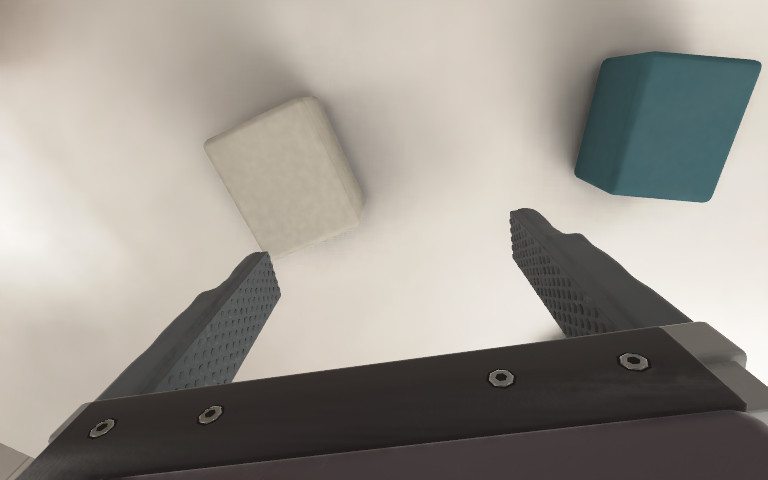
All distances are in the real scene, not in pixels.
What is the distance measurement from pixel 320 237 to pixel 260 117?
7.0 centimetres

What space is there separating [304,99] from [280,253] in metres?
0.085

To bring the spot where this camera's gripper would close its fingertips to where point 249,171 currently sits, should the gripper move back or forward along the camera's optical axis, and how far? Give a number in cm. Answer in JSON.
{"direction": "forward", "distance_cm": 2.7}

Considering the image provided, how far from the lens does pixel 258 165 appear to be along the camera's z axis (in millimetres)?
211

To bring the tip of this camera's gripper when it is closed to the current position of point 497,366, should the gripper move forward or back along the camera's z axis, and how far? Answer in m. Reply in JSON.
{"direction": "back", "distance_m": 0.117}

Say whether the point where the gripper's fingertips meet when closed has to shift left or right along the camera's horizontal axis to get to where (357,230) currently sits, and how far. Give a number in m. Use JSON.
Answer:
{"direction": "left", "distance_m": 0.021}

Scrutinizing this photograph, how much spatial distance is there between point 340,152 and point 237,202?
67 millimetres

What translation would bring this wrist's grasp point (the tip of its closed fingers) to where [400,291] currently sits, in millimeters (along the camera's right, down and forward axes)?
(9, 30, 105)

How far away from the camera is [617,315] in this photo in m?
0.093

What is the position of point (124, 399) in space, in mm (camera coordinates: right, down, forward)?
(-51, 32, 79)

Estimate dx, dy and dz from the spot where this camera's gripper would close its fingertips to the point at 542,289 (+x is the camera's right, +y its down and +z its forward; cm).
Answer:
(5.4, 1.1, -4.2)

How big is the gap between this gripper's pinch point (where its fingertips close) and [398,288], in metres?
0.109

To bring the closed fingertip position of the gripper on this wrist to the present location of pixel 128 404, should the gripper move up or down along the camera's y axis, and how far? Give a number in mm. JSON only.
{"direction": "down", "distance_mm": 25}

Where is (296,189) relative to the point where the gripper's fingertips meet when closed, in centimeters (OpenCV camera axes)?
(-5.0, -3.4, 3.0)

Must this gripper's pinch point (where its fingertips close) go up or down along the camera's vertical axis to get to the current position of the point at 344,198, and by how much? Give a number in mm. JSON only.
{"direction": "up", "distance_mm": 29}

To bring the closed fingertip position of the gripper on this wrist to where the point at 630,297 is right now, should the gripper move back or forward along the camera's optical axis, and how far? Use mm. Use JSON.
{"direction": "back", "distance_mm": 88}

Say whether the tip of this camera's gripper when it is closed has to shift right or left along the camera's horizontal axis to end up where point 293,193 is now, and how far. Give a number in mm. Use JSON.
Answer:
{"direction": "left", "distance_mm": 52}

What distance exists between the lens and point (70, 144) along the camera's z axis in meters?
0.261

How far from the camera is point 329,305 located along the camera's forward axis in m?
0.297

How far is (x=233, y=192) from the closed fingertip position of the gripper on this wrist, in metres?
0.096
